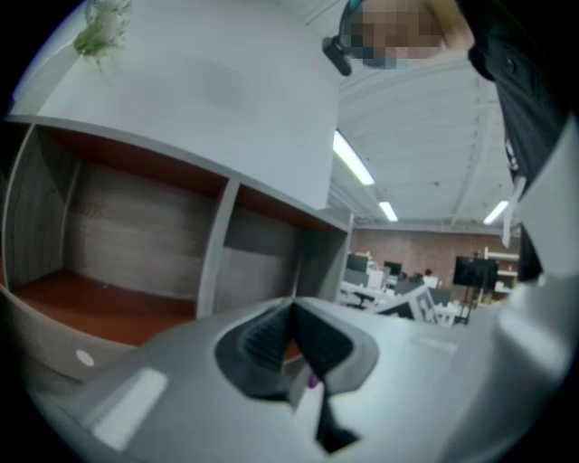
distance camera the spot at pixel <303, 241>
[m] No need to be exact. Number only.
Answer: 0.38
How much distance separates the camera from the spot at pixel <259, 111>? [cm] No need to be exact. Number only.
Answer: 28
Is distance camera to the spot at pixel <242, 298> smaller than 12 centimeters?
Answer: No.
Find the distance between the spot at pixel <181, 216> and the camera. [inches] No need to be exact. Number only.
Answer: 8
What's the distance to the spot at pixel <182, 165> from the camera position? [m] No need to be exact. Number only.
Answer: 0.11
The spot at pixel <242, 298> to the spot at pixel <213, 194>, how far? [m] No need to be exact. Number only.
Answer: 0.23
